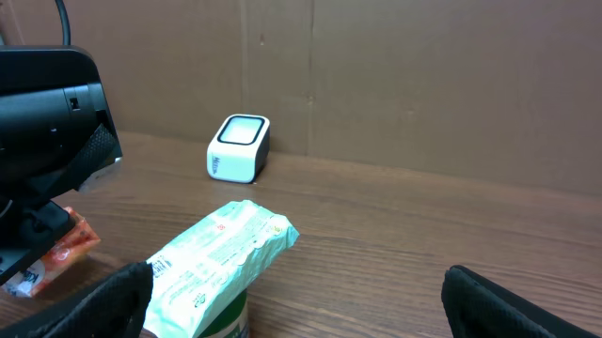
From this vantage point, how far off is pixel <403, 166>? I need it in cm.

60.3

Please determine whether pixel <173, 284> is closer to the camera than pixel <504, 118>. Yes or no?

Yes

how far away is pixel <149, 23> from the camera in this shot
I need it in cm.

64.2

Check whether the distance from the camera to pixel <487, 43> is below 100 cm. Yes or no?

Yes

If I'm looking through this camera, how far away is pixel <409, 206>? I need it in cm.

47.9

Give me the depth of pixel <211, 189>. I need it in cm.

51.3

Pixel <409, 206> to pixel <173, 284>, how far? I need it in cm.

38.7

